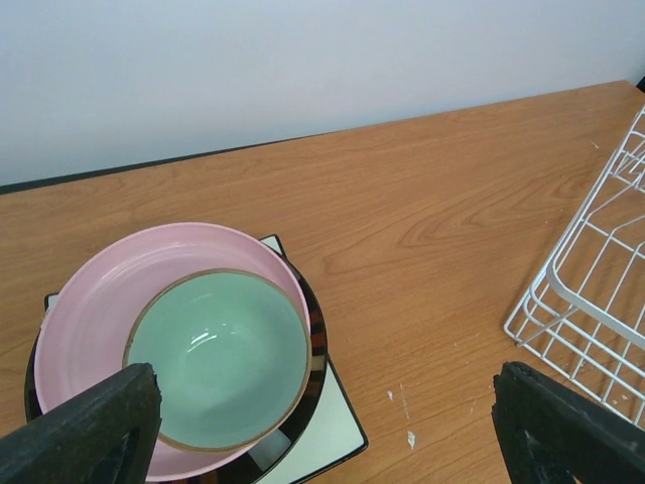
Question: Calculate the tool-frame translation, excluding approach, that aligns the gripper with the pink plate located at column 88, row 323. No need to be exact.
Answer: The in-plane displacement from the gripper axis to the pink plate located at column 88, row 323 amounts to 19 centimeters to the left and 11 centimeters down.

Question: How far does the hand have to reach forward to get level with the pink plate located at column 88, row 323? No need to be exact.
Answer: The fingertips would draw level with the pink plate after a forward move of 18 centimeters.

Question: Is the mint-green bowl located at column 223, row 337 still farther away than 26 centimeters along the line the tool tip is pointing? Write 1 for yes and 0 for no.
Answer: 0

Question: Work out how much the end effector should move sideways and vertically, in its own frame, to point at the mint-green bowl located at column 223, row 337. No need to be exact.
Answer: The alignment correction needed for the mint-green bowl located at column 223, row 337 in the gripper's frame is 7 centimeters to the left and 12 centimeters down.

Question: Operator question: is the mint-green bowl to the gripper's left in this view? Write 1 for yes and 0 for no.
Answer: 1

